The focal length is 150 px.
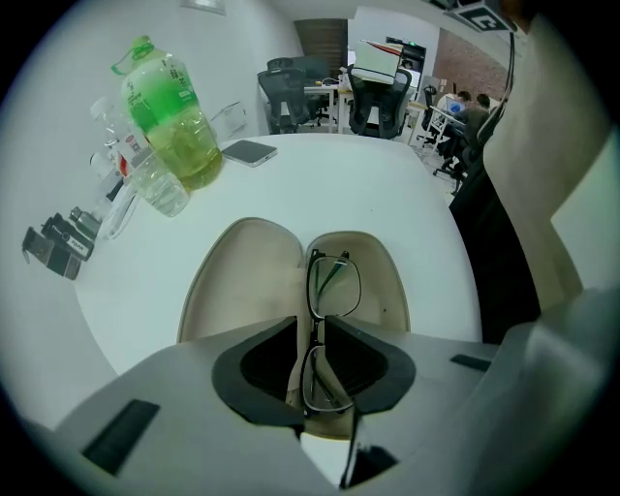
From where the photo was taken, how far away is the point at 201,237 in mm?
183

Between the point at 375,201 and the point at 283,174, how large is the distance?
16.0 centimetres

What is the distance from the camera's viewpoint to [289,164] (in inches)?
10.09

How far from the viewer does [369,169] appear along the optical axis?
0.240m

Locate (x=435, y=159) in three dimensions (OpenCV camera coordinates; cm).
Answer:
(198.1, -137.8, 167.5)

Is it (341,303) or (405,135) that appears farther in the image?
(405,135)

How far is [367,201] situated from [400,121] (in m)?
1.612

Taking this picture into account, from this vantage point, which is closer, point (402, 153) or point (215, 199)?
point (215, 199)

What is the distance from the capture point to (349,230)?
17.7cm

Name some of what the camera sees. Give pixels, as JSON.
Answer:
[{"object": "glasses case", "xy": [246, 282]}, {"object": "green cap", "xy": [140, 42]}, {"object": "smaller clear bottle", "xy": [145, 178]}]

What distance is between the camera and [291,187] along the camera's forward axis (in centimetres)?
22.1

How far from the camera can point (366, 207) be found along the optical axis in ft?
0.635

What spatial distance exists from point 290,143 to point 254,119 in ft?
4.621

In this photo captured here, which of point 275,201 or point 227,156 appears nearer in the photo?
point 275,201

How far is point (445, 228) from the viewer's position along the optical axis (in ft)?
0.565

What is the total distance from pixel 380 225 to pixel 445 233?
4.18 inches

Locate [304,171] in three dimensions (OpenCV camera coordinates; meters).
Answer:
(-0.009, -0.131, 0.240)

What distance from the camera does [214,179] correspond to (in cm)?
25.2
